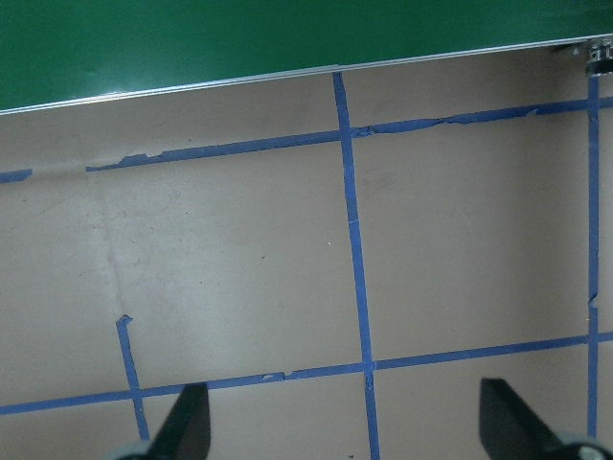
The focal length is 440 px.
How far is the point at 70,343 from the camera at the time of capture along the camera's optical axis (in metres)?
0.459

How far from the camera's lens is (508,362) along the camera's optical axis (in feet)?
1.544

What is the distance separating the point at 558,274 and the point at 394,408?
0.729 ft

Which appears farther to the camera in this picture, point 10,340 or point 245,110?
point 10,340

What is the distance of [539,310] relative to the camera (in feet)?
1.510

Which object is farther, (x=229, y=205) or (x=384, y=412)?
(x=384, y=412)

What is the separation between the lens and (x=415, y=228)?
1.452 feet

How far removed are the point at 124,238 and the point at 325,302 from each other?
210 mm

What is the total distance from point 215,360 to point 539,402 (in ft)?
1.155

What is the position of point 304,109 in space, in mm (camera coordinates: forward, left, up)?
(420, 6, 113)

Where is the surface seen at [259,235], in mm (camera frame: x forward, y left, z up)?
(441, 51, -6)

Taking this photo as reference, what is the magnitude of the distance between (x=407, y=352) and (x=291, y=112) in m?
0.272

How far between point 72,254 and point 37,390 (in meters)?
0.157

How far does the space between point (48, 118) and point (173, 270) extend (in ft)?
0.607

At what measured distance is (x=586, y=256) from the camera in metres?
0.450

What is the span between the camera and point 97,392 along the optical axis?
47.0 centimetres

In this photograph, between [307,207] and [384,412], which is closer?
[307,207]

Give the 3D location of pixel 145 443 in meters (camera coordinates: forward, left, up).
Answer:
(0.482, 0.180, -0.233)

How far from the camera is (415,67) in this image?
16.31 inches

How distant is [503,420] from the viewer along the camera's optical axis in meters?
0.127

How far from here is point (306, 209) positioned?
1.435 feet
